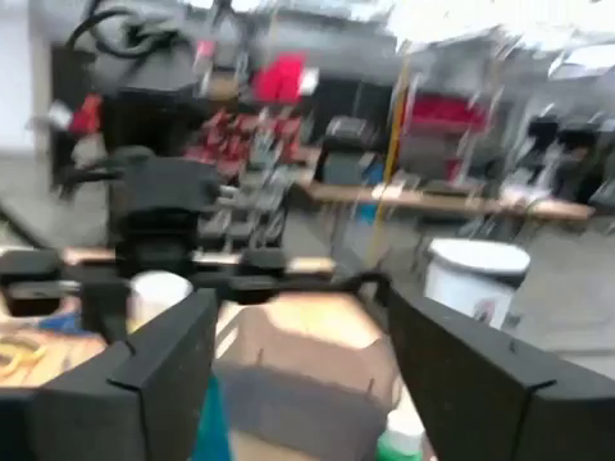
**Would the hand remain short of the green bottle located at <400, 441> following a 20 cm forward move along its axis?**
no

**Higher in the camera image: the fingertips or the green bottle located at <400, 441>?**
the fingertips

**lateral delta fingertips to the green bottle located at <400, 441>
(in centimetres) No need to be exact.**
right 9 cm

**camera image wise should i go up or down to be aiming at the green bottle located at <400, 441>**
down

